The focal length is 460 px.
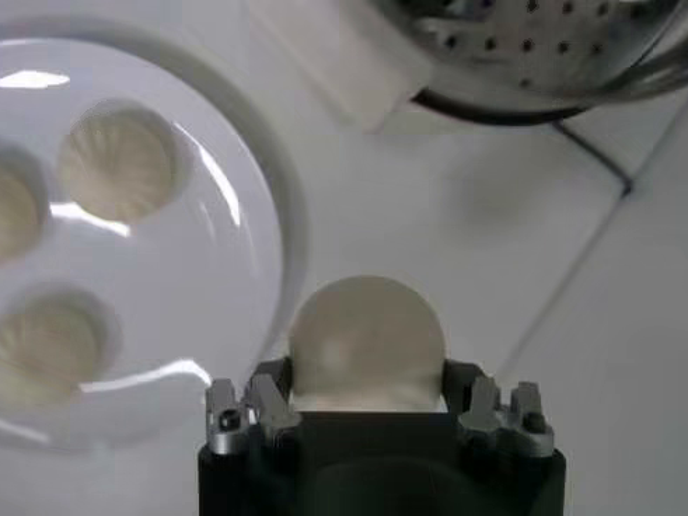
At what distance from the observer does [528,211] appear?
19.13 inches

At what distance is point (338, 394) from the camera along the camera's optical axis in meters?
0.217

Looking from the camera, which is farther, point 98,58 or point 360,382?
point 98,58

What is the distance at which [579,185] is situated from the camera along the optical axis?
494 mm

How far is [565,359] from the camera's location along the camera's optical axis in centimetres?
53.1

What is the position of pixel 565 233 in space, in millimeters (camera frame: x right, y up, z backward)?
(242, 27, -500)

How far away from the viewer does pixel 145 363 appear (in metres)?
0.423

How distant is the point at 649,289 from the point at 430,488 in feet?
1.763

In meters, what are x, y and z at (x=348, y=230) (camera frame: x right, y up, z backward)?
(0.004, 0.026, -0.446)

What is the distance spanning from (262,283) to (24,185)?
21.1cm

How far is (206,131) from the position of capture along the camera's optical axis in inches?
14.92

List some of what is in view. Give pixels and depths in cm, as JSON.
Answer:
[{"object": "baozi", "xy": [365, 344], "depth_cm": 21.9}]

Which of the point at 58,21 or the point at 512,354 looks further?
the point at 512,354

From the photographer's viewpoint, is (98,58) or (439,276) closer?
(98,58)

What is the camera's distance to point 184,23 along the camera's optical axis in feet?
1.242

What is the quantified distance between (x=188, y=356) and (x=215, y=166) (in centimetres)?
17.9

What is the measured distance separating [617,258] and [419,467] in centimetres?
49.1

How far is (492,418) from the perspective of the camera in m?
0.158
